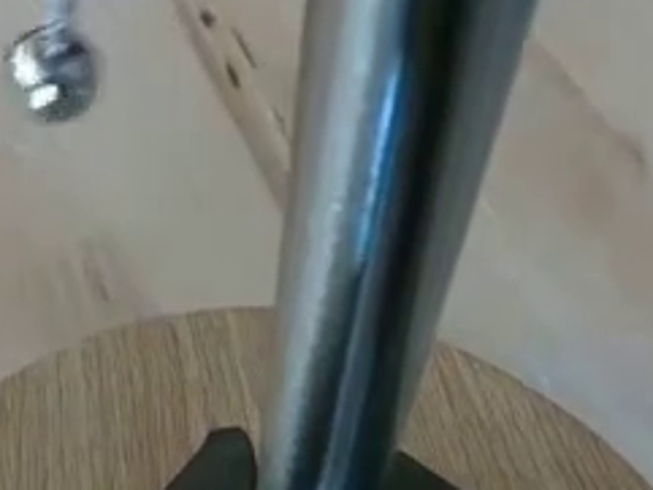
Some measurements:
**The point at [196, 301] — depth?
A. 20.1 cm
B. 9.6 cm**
A. 20.1 cm

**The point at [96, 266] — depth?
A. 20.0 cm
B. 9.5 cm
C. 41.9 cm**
A. 20.0 cm

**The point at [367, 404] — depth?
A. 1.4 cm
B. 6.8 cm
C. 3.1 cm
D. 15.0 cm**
B. 6.8 cm

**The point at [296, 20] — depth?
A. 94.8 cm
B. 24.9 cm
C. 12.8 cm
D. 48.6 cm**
B. 24.9 cm

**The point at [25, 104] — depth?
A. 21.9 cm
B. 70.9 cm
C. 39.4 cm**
A. 21.9 cm

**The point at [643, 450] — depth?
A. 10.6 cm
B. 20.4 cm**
B. 20.4 cm

